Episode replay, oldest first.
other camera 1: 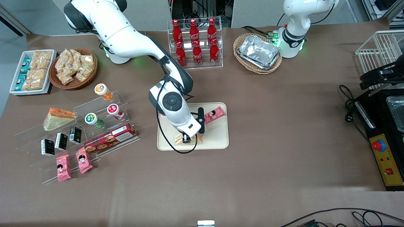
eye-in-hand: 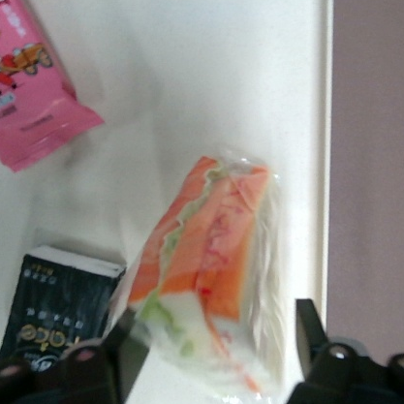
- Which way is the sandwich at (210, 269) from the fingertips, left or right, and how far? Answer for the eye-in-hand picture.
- Left 0.4 centimetres.
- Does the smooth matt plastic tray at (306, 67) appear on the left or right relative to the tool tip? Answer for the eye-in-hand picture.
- Right.
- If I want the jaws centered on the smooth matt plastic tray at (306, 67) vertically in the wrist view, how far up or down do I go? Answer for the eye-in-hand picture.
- Up 11.4 centimetres.
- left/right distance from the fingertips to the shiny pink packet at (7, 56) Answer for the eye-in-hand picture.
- Left 11.1 centimetres.
